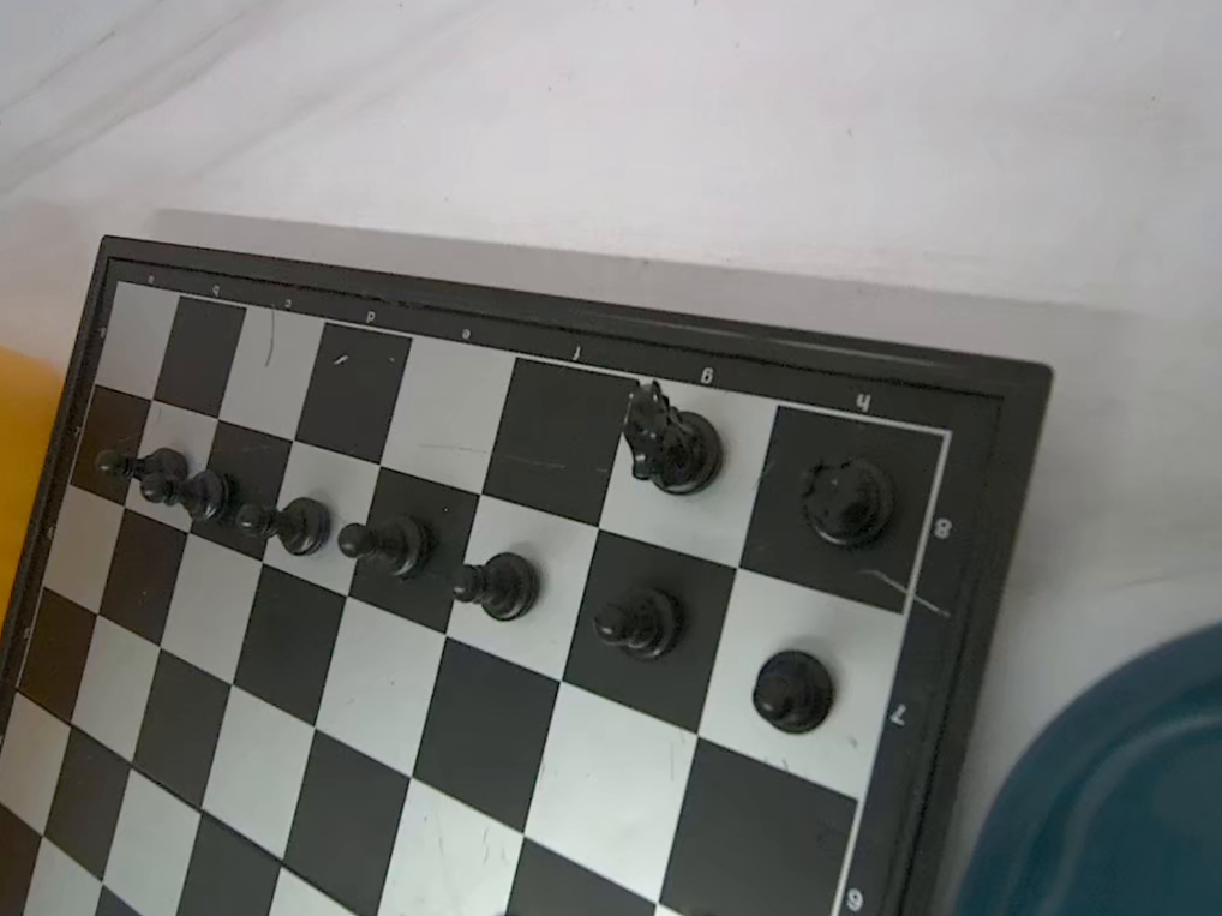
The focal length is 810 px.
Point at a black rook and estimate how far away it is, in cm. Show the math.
Position in the image: (845, 498)
Opposite edges: (802, 504), (894, 504)
Apparent size = 894 − 802 = 92 px
Physical size ≈ 1.8 cm
Distance = focal length × physical size ÷ apparent size = 810 × 1.8 ÷ 92 = 15.8 cm
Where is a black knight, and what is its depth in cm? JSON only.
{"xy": [671, 444], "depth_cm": 17.0}
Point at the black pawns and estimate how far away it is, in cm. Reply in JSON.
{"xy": [503, 585], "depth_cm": 19.2}
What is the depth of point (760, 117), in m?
0.211
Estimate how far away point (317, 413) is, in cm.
24.1
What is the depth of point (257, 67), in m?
0.307
